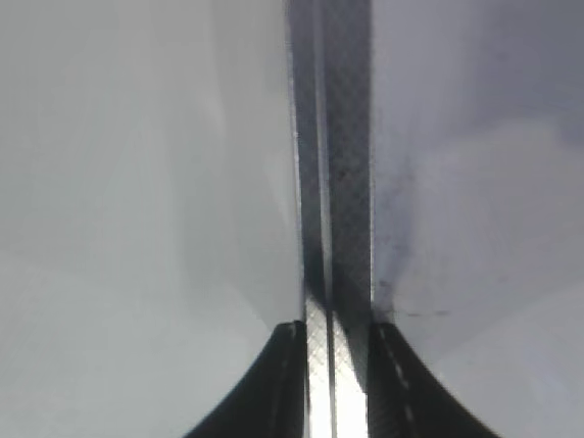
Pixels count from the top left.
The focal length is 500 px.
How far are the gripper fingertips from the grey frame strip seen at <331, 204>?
Approx. 3.8 centimeters.
